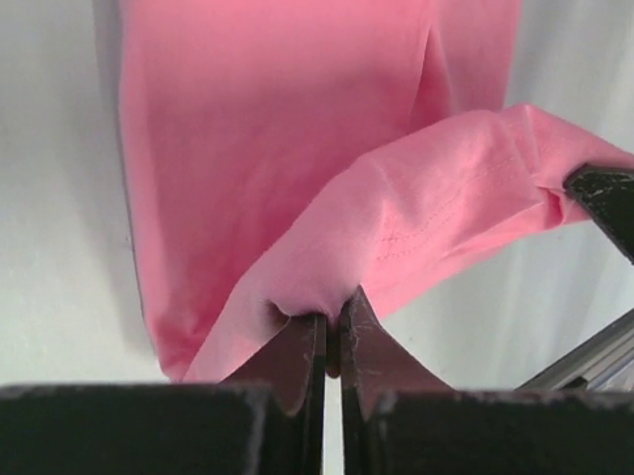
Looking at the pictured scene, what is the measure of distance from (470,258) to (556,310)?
1.011 feet

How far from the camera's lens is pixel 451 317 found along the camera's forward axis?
35.2 cm

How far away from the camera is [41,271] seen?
180mm

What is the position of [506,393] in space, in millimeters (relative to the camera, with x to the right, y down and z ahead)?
(13, 11, 34)

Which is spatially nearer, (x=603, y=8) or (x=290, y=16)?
(x=290, y=16)

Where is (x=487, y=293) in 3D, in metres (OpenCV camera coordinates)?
(0.125, 0.041, 0.370)

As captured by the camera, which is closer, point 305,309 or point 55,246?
point 305,309

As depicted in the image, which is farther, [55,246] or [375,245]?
[55,246]

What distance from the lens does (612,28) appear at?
1.056ft

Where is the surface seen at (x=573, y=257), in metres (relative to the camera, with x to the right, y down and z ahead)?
(0.221, 0.017, 0.430)

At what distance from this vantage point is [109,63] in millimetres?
165

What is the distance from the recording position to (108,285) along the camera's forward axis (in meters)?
0.197

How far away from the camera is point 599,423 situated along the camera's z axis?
3.2cm

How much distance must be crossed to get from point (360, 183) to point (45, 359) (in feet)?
0.452

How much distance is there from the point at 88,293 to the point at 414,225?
123 millimetres

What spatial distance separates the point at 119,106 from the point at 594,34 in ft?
0.953

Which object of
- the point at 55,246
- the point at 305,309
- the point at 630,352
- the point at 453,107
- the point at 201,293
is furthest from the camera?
the point at 630,352

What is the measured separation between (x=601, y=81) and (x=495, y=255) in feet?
0.459

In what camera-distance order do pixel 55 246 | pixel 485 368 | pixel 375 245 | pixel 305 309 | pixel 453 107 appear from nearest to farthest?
pixel 305 309
pixel 375 245
pixel 55 246
pixel 453 107
pixel 485 368

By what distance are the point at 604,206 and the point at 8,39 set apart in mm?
229

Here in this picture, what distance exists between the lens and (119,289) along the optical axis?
0.658ft

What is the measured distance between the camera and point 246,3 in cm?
17.9

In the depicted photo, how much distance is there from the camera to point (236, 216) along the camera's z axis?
0.212 metres
